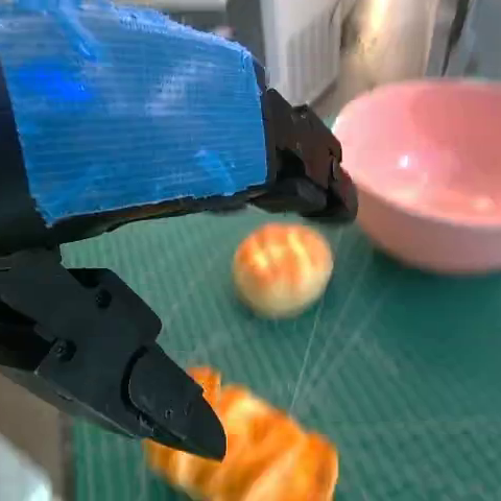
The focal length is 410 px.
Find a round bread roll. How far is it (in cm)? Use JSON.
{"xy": [282, 270], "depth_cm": 29.6}
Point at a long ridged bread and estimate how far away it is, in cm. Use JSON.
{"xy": [248, 449], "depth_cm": 20.4}
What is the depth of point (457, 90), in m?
0.373
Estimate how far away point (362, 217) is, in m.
0.310
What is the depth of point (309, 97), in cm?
203.2
